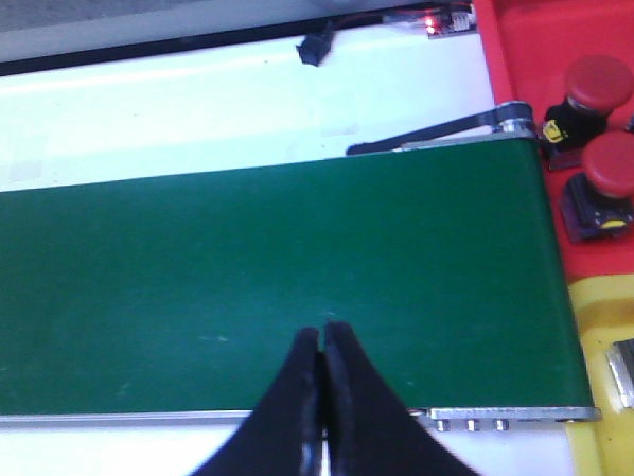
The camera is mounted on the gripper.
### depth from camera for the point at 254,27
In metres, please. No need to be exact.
about 0.47 metres

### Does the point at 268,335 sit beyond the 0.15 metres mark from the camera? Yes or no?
yes

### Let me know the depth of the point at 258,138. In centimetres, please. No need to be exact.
about 43 centimetres

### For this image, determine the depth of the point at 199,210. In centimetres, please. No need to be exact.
about 33 centimetres

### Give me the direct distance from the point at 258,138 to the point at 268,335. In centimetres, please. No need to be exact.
about 20 centimetres

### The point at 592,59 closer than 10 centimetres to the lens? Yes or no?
no

